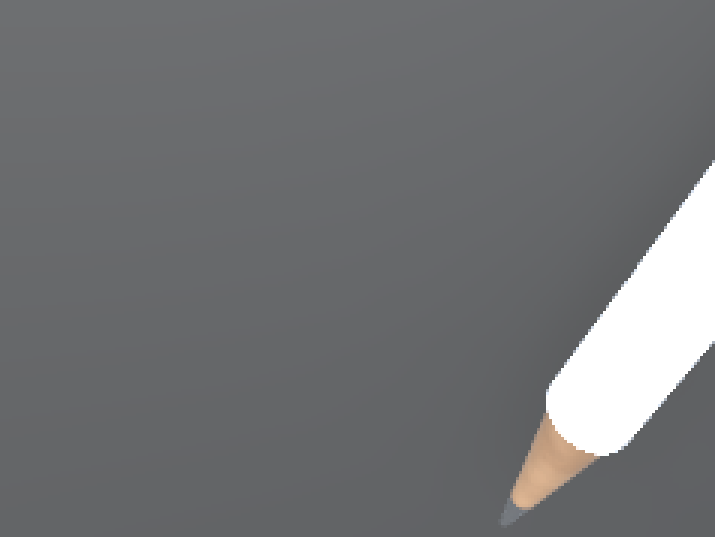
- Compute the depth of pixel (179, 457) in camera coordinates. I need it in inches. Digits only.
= 5.7
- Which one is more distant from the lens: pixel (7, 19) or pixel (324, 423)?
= pixel (324, 423)
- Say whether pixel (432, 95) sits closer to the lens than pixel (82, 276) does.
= yes
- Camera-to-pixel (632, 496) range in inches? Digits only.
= 5.3
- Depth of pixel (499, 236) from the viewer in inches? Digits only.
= 4.4
